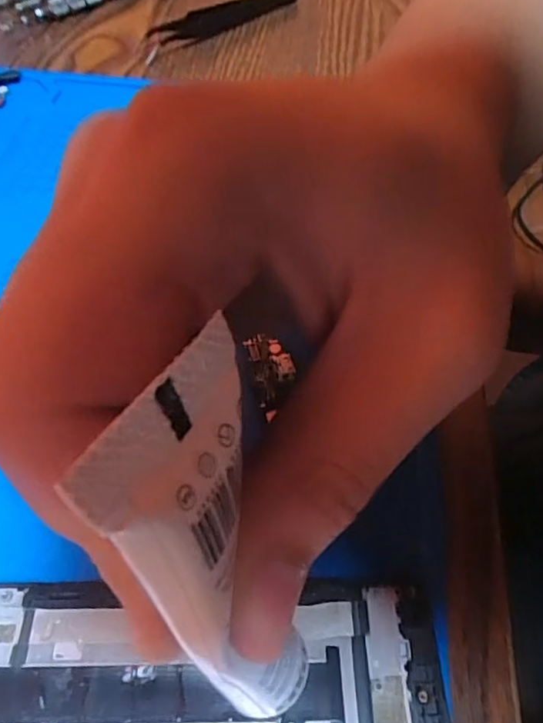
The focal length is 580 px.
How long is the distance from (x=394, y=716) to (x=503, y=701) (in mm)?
30

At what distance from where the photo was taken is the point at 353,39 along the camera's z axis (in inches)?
13.68

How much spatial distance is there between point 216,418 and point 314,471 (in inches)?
1.03

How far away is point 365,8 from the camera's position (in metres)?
0.366

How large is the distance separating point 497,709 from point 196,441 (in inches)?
4.64

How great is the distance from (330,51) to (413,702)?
32.6 centimetres

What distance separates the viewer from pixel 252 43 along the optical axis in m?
0.341

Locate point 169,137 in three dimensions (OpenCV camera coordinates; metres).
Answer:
(-0.018, -0.039, 0.102)

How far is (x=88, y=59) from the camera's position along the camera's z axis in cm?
32.3

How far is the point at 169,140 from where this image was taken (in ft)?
0.335

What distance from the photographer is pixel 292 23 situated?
0.358 meters

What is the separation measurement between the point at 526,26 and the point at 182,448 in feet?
0.870

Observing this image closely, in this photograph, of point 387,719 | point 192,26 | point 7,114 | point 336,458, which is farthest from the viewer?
point 192,26

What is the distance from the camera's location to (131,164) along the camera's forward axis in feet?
0.336

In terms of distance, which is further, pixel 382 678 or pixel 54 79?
pixel 54 79

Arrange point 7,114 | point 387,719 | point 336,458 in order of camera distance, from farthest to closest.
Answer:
1. point 7,114
2. point 387,719
3. point 336,458

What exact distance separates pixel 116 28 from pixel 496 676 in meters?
0.374

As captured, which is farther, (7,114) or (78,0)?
(78,0)

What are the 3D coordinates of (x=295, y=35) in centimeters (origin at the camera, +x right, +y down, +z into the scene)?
(1.4, -19.5, 35.0)

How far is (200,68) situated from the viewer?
0.326 metres

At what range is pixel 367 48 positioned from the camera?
34.7 cm

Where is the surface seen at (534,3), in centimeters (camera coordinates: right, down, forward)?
(11.2, -15.2, 25.0)

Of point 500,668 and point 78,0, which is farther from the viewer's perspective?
point 78,0
